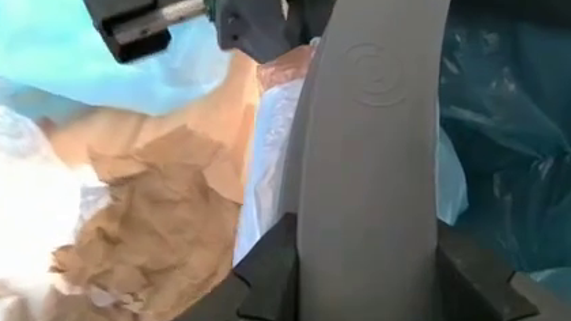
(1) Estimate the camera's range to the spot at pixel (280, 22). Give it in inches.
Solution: about 9.8 inches
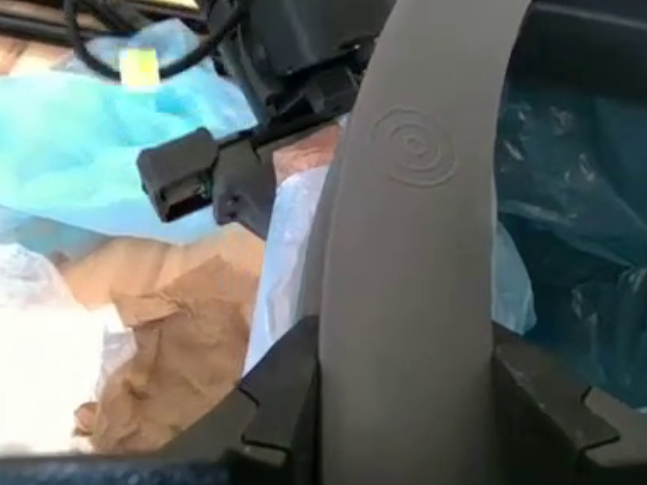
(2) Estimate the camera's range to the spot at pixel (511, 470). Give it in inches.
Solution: about 3.2 inches
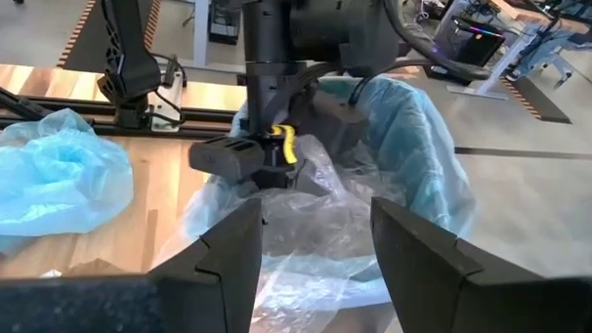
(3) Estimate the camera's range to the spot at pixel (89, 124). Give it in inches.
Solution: about 22.1 inches
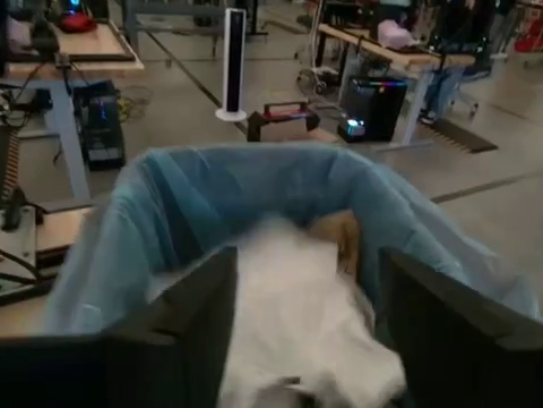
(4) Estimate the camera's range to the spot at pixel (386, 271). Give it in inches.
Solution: about 3.9 inches
